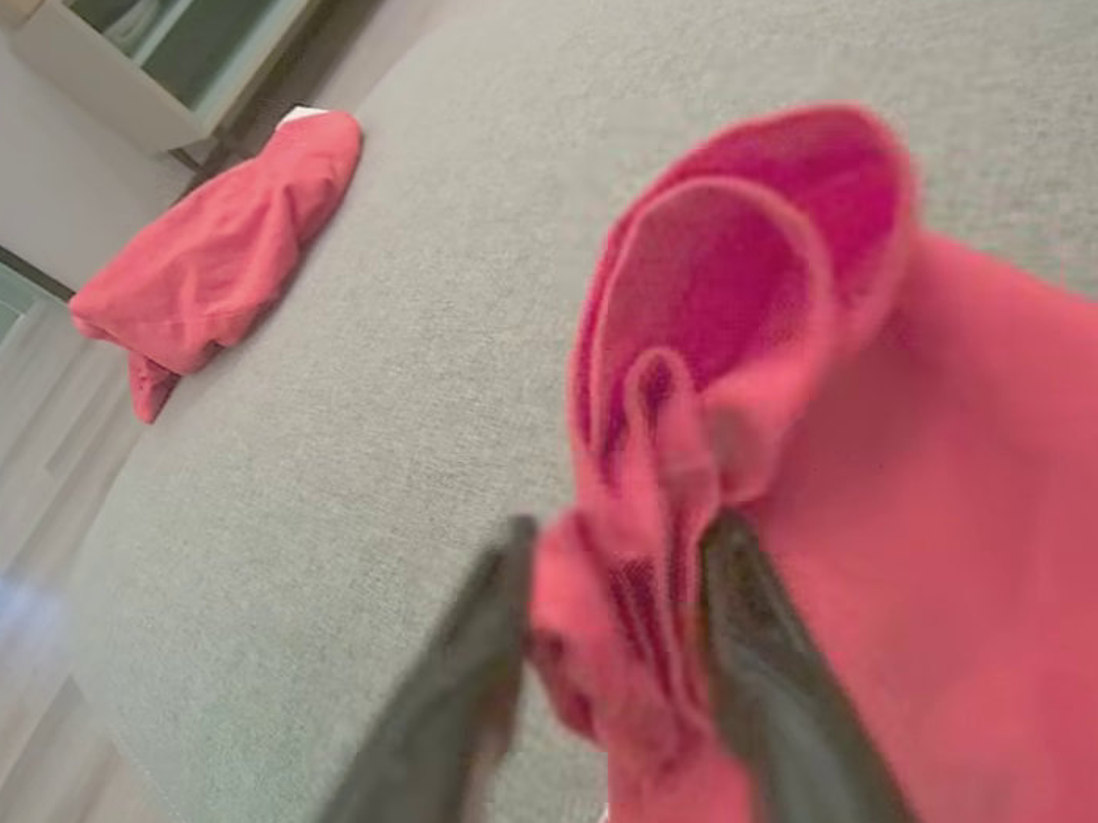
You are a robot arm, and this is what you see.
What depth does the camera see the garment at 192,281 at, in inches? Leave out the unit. 16
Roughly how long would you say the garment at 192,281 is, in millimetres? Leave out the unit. 182
